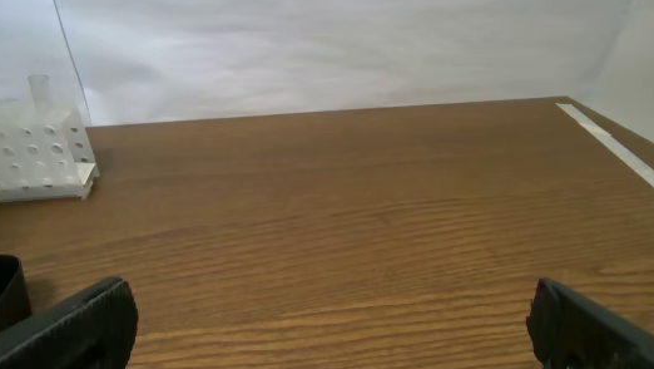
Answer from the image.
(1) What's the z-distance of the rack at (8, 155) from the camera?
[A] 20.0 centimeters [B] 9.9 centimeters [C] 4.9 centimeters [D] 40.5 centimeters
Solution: [D]
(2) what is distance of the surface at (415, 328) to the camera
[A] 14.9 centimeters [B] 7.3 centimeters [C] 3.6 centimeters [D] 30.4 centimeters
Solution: [D]
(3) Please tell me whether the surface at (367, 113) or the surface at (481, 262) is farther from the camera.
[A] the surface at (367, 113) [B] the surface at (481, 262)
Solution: [A]
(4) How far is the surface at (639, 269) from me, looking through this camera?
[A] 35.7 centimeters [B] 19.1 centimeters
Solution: [A]
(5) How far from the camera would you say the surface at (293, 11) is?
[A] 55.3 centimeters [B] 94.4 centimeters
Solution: [A]
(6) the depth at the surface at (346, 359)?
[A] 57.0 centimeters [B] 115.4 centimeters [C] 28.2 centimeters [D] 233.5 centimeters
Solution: [C]
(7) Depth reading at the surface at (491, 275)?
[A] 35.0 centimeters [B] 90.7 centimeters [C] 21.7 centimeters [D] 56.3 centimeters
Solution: [A]
